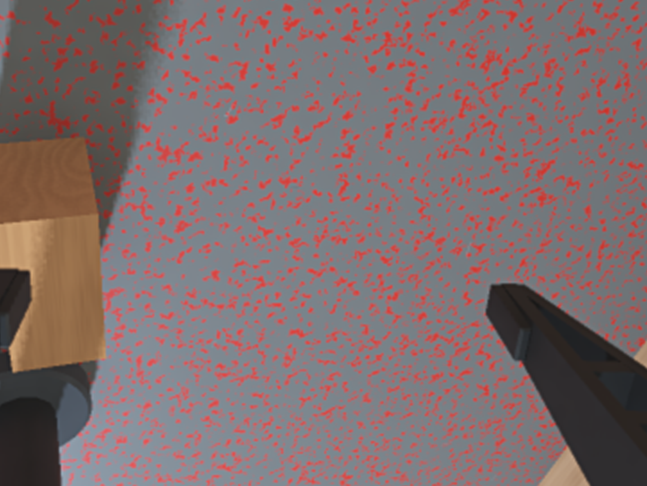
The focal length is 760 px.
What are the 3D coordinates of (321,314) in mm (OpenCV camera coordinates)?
(-2, 51, 553)

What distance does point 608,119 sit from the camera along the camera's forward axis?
1.718 feet

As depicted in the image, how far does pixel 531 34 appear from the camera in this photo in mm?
456

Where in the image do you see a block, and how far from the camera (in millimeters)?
[52, 246], 348 millimeters

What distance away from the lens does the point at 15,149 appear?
37.7 cm

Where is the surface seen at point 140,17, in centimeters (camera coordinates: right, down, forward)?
(-9.1, -11.3, 36.3)

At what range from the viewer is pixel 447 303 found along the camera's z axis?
592mm

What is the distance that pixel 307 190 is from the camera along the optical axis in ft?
1.554

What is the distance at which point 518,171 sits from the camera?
1.728 feet

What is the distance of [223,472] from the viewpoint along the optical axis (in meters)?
0.637

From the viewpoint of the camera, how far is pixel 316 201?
48.2 cm
